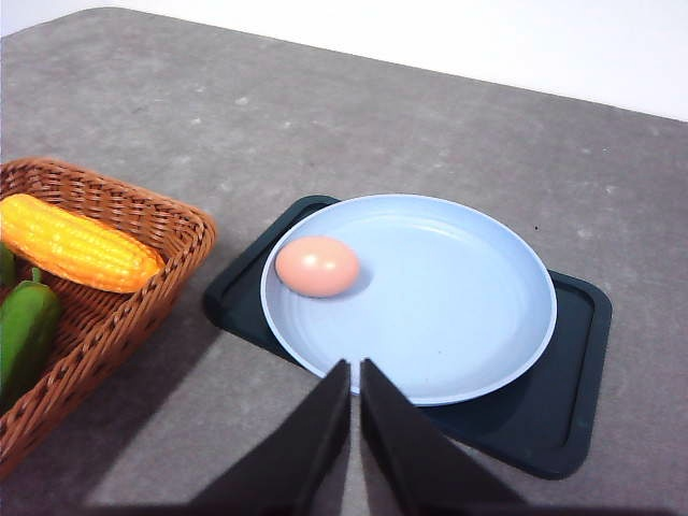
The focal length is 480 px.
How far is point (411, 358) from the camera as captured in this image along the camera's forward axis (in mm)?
316

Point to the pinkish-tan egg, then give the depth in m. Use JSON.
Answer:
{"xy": [316, 266], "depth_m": 0.329}

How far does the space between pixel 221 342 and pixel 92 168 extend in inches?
10.53

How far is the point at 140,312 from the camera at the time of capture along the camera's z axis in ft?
0.89

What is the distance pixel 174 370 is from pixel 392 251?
0.594 ft

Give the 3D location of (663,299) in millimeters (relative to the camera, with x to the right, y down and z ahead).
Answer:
(237, 33, 373)

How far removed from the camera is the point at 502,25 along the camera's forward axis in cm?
61.3

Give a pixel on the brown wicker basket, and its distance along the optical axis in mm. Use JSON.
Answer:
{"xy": [162, 290], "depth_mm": 285}

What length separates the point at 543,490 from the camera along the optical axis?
26.6 cm

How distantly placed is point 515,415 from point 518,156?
314 millimetres

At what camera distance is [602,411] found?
30.2 centimetres

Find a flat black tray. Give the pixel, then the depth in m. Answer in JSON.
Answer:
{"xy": [559, 420], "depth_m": 0.292}

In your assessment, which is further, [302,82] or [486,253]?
[302,82]

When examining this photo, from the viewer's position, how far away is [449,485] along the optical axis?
0.228 ft

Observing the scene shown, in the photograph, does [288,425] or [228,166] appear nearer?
[288,425]

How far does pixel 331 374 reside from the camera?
11.3 cm

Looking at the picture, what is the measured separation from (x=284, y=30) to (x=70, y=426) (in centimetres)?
64.3

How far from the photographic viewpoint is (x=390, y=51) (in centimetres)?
69.4

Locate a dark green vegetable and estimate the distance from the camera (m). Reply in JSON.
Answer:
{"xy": [23, 321], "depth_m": 0.286}

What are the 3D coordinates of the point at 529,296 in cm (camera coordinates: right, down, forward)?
(12.3, 2.7, 34.0)

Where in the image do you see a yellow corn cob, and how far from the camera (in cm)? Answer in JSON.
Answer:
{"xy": [74, 245], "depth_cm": 32.1}

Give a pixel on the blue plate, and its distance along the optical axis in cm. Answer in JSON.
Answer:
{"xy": [452, 301], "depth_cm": 35.2}

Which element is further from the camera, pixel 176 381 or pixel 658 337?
pixel 658 337
